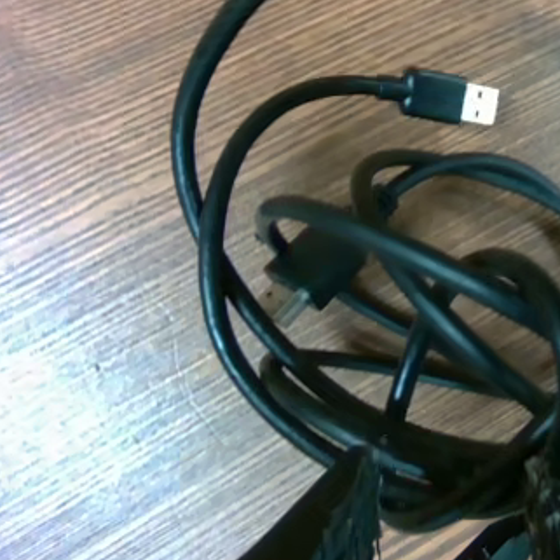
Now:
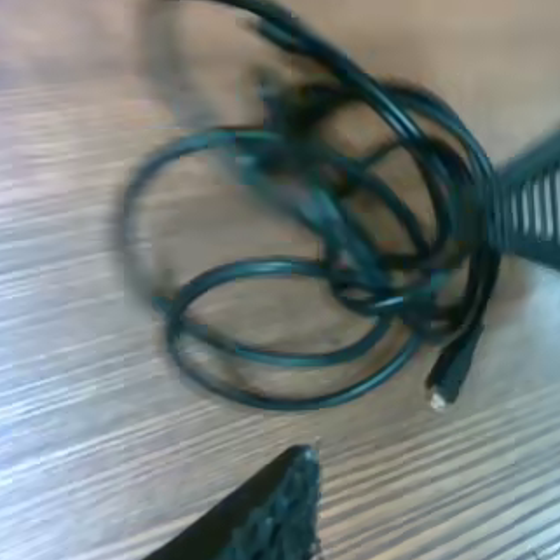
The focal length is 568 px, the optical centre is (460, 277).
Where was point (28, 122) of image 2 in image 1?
out of view
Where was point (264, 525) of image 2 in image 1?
on the gripper
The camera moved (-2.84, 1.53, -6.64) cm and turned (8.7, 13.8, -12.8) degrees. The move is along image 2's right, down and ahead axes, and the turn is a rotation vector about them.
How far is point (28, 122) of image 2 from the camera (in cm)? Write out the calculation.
Same point in image 1: out of view, so can't triangulate
Estimated depth ≈ 20.6 cm
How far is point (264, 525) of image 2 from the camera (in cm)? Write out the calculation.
Same point in image 1: it moves with the camera, so can't triangulate
Estimated depth ≈ 7.0 cm
